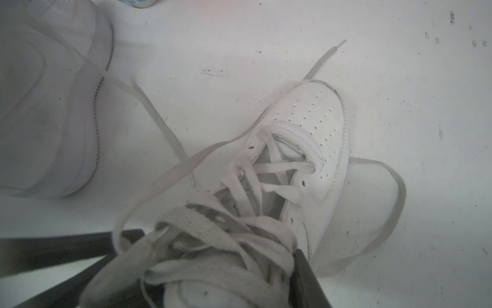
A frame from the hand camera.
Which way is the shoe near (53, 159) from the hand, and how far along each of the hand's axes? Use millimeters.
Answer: 220 mm to the left / 4 mm up / 103 mm forward.
